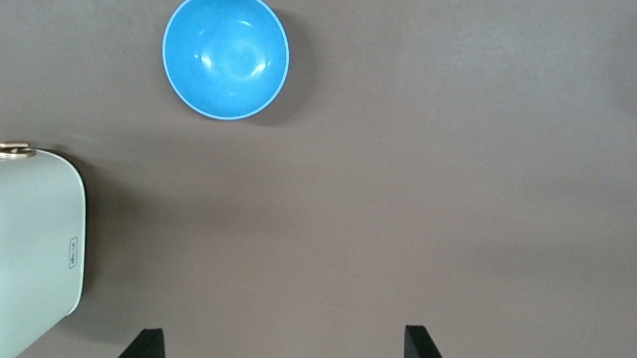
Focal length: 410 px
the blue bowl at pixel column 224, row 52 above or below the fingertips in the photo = above
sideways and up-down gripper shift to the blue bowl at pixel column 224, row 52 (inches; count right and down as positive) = -3.6, -7.2
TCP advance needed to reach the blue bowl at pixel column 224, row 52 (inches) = 12.7
